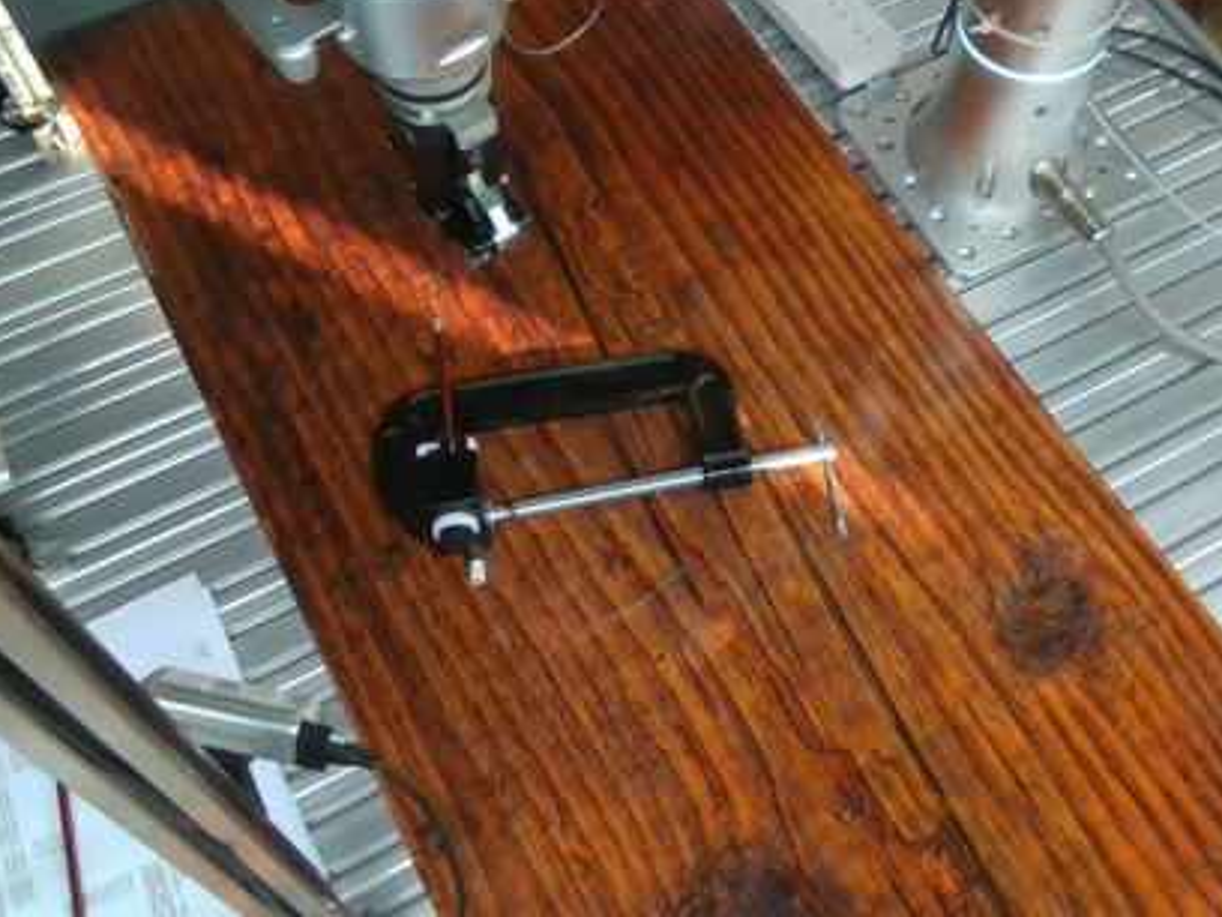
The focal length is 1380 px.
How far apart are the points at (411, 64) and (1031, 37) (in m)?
0.53
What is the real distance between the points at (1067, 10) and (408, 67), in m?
0.53
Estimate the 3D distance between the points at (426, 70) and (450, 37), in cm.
2.6
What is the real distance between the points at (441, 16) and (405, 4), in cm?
2.1
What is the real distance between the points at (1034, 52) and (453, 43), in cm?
52.3
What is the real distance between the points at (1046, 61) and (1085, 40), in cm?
3.3
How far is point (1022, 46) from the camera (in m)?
1.08
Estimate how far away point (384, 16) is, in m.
0.72
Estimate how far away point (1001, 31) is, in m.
1.08
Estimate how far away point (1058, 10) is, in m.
1.04
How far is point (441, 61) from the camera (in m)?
0.76
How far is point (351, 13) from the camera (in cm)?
72.6
